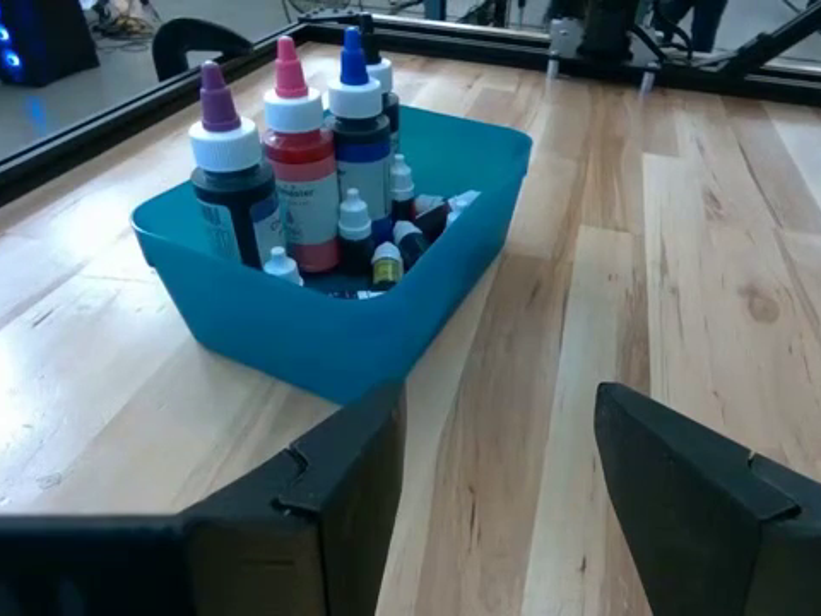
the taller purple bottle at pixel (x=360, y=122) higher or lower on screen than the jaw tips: higher
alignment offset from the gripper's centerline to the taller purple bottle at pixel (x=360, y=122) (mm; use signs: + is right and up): -62, 51
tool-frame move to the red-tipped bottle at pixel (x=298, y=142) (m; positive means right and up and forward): -0.088, 0.042, 0.178
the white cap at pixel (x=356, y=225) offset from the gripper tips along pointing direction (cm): 19.2
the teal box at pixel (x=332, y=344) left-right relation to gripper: left
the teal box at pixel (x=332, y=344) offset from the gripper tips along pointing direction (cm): 10.3
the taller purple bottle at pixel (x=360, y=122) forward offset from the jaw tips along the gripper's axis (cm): 19.8
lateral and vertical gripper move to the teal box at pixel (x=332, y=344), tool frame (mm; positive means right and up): -61, -30
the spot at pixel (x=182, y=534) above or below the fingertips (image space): below
